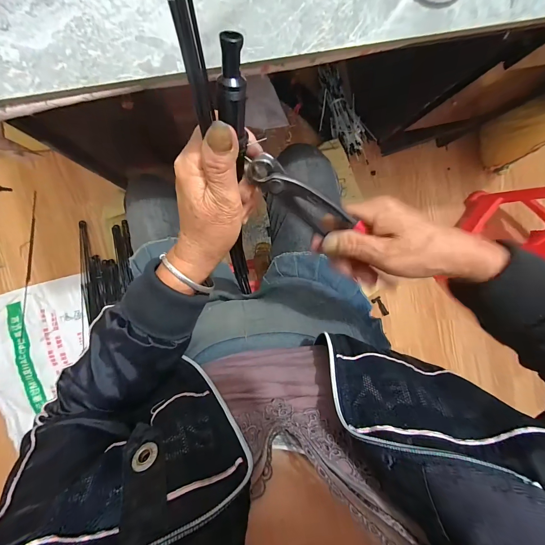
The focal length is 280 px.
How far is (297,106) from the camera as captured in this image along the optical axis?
1083 millimetres

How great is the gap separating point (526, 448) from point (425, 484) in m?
0.064

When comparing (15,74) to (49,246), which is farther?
(49,246)

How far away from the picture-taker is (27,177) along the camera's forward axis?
1010mm

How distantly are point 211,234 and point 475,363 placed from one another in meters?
1.479

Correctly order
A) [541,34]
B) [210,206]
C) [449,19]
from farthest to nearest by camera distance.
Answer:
1. [541,34]
2. [449,19]
3. [210,206]

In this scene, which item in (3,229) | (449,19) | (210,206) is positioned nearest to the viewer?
(210,206)

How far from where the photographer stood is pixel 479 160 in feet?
3.869

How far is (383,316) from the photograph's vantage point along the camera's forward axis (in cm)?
120.5

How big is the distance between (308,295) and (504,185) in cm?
138.4

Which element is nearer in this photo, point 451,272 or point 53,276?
point 451,272

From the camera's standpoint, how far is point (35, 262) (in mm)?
1029

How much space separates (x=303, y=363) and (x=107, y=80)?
34.6 cm

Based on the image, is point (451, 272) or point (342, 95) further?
point (342, 95)

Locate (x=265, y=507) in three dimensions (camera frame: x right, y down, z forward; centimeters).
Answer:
(-0.4, 14.5, 17.4)

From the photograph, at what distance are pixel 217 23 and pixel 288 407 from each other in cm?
38.4

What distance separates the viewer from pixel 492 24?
334 millimetres

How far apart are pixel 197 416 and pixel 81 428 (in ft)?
0.343

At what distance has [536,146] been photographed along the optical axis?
925 millimetres

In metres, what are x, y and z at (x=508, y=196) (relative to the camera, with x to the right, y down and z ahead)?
(0.875, -0.281, 1.043)

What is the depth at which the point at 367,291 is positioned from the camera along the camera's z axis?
1.178 meters

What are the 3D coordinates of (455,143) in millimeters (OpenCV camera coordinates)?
(742, -523, 1142)

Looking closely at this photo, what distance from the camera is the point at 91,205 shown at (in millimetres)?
1046
